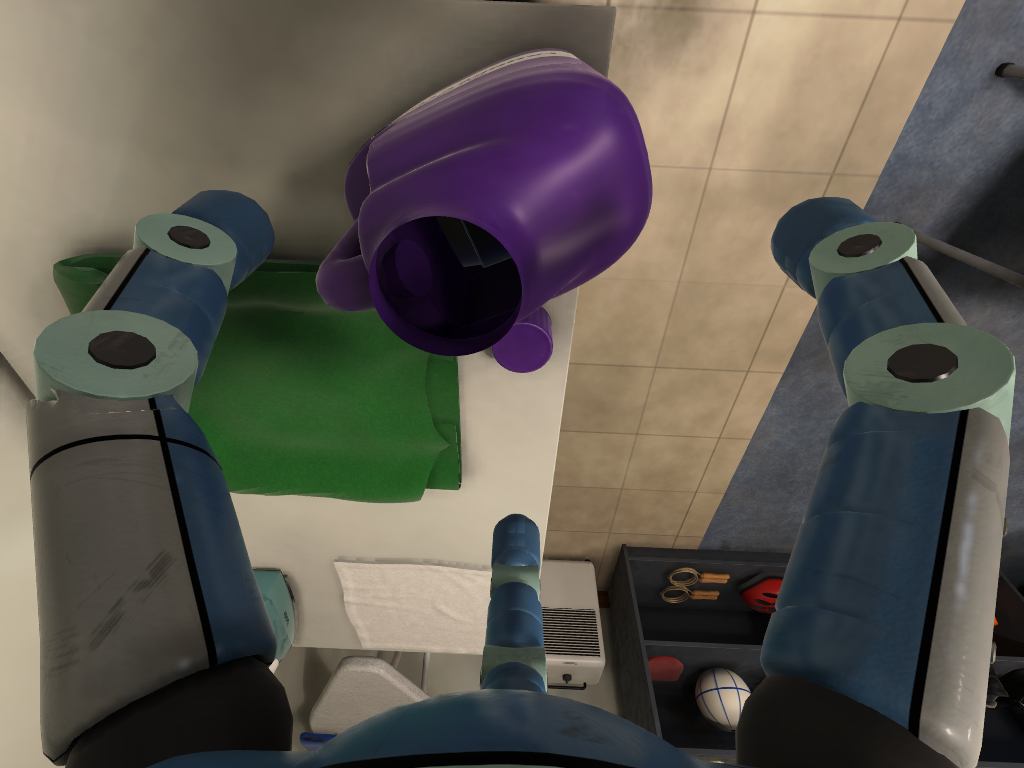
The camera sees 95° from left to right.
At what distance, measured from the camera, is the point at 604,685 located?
6.782 ft

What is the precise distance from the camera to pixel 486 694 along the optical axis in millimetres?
33

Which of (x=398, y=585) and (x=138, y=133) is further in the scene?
(x=398, y=585)

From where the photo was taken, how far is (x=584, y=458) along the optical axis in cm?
180.2

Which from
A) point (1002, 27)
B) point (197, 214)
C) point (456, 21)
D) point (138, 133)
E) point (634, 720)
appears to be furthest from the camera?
point (634, 720)

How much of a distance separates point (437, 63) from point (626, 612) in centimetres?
214.9

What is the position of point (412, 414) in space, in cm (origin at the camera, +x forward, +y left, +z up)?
(52.3, 11.2, -3.4)

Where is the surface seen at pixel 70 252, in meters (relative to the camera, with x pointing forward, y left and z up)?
(0.423, 0.401, 0.120)

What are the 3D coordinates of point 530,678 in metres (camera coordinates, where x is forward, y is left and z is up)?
(0.119, -0.005, -0.076)

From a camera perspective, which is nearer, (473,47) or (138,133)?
(473,47)

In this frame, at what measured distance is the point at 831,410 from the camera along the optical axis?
1623 millimetres

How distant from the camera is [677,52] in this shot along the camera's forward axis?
3.330 feet

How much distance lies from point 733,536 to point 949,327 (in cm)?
233.0

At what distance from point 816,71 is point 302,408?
4.148 feet

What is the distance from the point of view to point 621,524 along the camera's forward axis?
6.731 ft

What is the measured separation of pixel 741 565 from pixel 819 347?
111.5 centimetres

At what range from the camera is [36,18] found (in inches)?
12.56

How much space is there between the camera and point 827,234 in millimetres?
94

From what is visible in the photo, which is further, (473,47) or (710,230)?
(710,230)

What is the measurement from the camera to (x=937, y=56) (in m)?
1.007

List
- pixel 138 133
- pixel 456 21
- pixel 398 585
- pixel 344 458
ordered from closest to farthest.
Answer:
pixel 456 21
pixel 138 133
pixel 344 458
pixel 398 585

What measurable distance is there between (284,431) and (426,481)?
0.170 meters

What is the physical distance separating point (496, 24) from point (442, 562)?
0.665 metres
